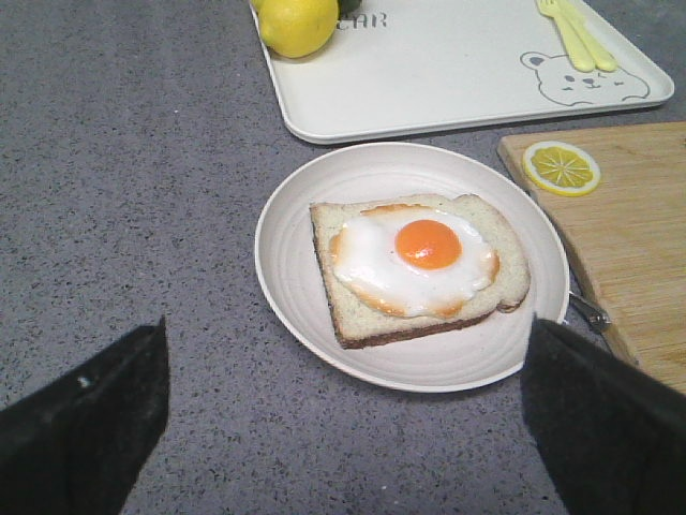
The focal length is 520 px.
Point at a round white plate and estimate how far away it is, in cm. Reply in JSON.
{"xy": [479, 354], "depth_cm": 31.0}
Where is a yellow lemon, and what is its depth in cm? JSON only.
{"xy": [296, 27], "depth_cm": 47.5}
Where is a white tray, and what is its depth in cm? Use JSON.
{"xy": [413, 67], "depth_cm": 51.7}
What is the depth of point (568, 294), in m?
0.321
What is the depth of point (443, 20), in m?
0.580
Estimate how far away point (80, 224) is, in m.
0.360
